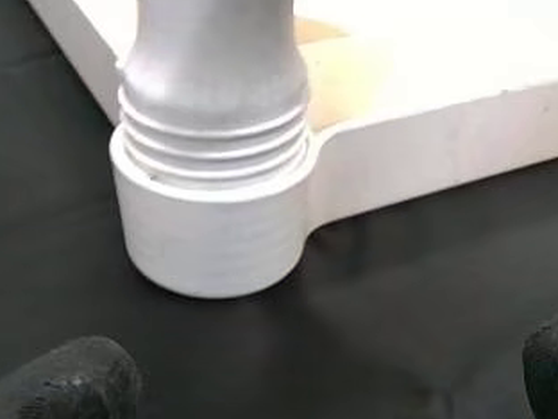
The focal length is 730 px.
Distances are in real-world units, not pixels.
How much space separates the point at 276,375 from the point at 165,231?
0.168 feet

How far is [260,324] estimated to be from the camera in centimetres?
21.7

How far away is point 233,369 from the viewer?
20.4cm

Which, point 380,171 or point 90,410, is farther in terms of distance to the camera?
point 380,171

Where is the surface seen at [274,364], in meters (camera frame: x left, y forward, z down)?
(0.001, 0.206, 0.044)

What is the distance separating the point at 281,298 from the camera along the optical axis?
227 millimetres

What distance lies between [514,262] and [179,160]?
0.12 meters

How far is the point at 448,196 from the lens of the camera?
0.28 meters

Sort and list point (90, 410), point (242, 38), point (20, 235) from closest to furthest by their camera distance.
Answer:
point (90, 410) → point (242, 38) → point (20, 235)

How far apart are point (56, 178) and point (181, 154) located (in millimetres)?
90

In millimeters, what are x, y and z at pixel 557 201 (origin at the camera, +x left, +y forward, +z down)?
(-107, 280, -3)

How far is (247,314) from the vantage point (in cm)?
22.0

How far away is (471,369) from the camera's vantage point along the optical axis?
0.683 ft

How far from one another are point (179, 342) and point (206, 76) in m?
0.08

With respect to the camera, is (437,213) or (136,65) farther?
(437,213)

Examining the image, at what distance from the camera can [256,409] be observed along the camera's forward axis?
0.636 feet

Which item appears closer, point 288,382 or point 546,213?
point 288,382

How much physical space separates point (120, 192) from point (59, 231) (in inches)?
1.66

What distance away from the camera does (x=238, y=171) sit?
0.641ft

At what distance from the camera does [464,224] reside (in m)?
0.26

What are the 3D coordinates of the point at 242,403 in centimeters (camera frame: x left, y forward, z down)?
(1.0, 19.5, 5.3)

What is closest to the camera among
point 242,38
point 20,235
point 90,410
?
point 90,410
